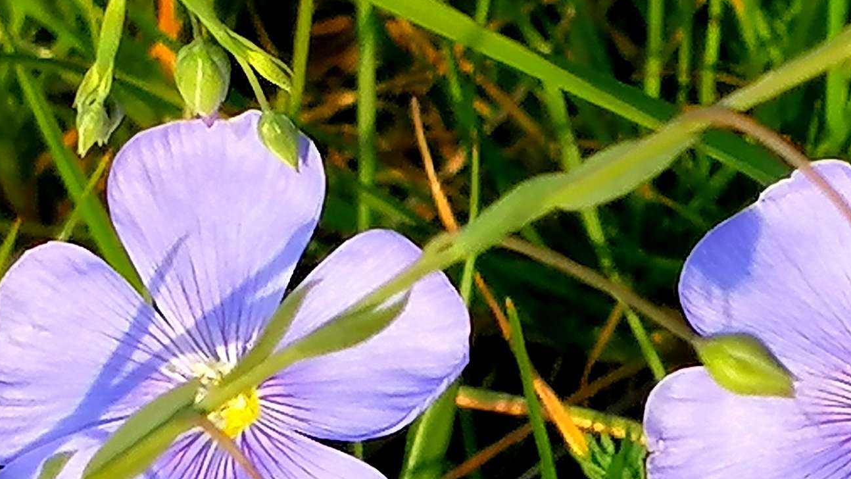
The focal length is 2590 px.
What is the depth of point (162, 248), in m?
0.188
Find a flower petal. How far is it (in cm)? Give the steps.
Location: (214, 226)
Endpoints: (196, 120), (233, 359)
Span in pixels = √((233 − 196)² + (359 − 120)²) = 242 px
True span ≈ 1.7 cm
Depth = focal length × true span / span in pixels = 2590 × 1.7 / 242 = 18.2 cm
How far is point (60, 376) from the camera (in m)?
0.186
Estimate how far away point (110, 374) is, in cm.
18.8
